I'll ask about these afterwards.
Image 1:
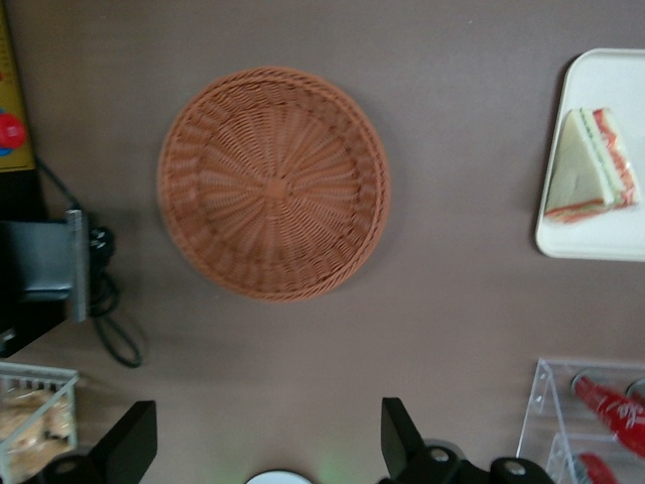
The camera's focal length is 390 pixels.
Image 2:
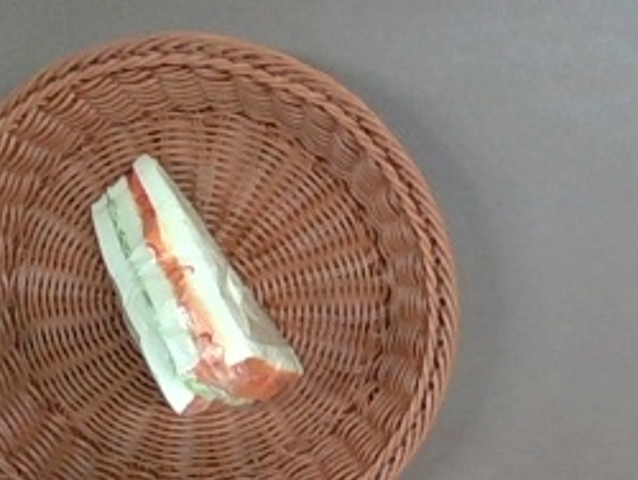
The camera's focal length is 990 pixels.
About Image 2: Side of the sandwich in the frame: left.
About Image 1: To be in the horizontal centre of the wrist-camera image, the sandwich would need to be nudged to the left.
